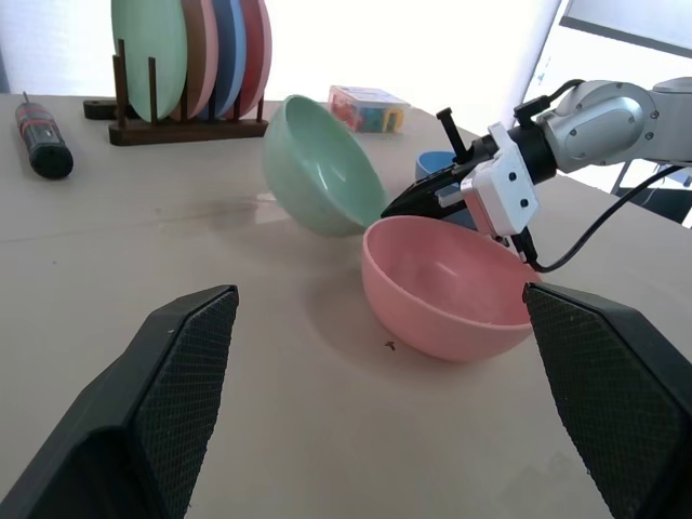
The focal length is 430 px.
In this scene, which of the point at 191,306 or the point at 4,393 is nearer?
the point at 191,306

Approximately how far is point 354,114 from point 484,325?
56.9cm

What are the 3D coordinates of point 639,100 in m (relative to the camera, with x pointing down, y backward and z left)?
(-0.115, -0.297, -0.208)

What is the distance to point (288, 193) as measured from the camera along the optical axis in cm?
31.6

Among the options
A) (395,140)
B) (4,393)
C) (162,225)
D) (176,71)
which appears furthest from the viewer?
(395,140)

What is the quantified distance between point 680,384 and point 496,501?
0.591 feet

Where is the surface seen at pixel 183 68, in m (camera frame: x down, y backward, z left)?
(-0.218, -0.477, 0.184)

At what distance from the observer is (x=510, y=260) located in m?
0.314

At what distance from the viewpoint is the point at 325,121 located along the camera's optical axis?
410 millimetres

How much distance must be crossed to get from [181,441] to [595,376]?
0.073m

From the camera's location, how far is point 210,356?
85 millimetres

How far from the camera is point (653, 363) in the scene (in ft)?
0.209

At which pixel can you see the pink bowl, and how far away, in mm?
[453,283], 348 mm

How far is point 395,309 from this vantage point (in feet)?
0.839

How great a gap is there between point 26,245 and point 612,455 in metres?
0.384

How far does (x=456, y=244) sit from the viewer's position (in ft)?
1.126

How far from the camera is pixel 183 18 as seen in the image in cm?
45.1

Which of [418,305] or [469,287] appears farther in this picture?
[469,287]
